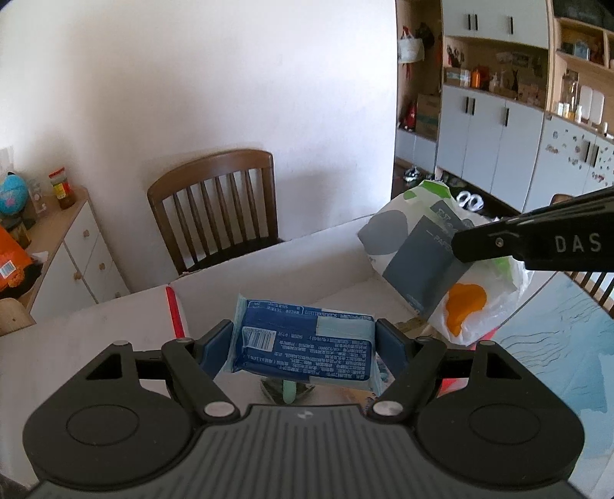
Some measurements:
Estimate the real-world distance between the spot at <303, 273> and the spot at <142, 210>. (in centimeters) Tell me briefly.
The distance from the spot at <303, 273> to the spot at <142, 210> is 84.2 cm.
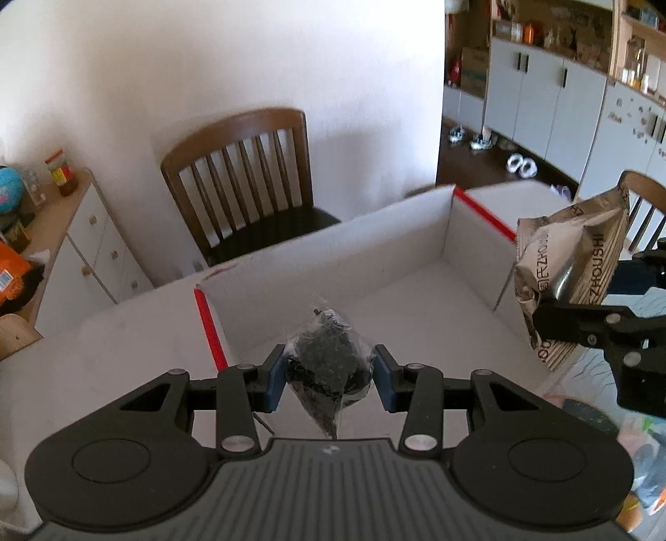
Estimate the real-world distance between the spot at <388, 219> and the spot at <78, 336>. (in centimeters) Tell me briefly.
The distance from the spot at <388, 219> to the spot at <78, 336> is 44.9 cm.
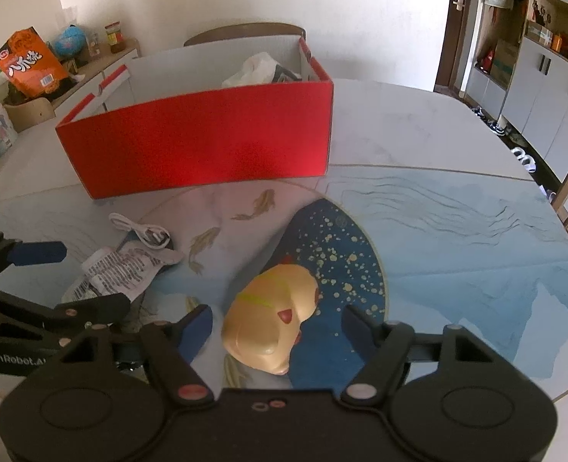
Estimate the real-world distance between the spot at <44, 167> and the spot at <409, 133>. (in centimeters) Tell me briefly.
The distance from the spot at <44, 167> to the spot at <409, 133> is 59.5 cm.
